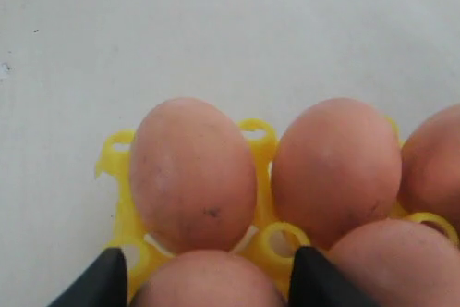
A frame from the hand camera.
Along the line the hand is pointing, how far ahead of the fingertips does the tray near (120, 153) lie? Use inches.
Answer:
2.4 inches
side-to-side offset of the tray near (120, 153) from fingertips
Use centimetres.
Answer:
Left: 3.3 centimetres
